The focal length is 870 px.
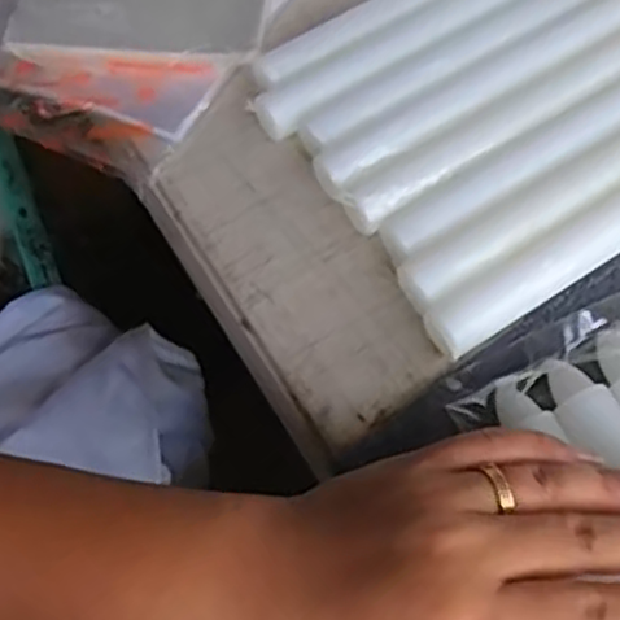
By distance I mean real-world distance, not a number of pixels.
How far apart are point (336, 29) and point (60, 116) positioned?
14.4cm

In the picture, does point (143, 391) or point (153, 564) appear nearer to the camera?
point (153, 564)

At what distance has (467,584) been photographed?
256 millimetres

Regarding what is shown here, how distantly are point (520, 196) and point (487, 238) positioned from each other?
1.05 inches

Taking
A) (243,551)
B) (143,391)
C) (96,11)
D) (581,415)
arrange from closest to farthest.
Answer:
(243,551) → (581,415) → (96,11) → (143,391)

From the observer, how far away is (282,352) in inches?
14.21

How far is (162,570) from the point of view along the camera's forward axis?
283 mm

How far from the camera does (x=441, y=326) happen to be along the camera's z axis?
0.34 meters

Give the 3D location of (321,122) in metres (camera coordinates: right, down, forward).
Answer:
(0.005, -0.086, 0.393)

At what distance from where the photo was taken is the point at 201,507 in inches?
11.80

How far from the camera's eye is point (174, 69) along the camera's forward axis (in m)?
0.42

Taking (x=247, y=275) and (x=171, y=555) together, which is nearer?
(x=171, y=555)

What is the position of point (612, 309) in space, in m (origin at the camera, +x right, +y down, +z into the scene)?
(0.119, -0.001, 0.345)

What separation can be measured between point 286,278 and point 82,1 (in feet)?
0.61

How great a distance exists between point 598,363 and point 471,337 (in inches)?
1.87

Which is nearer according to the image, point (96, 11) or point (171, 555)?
point (171, 555)

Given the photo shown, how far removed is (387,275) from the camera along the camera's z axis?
0.37 meters

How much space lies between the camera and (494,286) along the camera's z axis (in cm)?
34.7

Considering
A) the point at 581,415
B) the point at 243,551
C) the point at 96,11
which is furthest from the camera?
the point at 96,11

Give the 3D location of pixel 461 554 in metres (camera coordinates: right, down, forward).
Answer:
(0.045, 0.072, 0.261)

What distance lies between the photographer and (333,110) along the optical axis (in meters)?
0.40

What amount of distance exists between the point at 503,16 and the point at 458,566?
278 millimetres

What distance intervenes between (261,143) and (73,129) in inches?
3.80
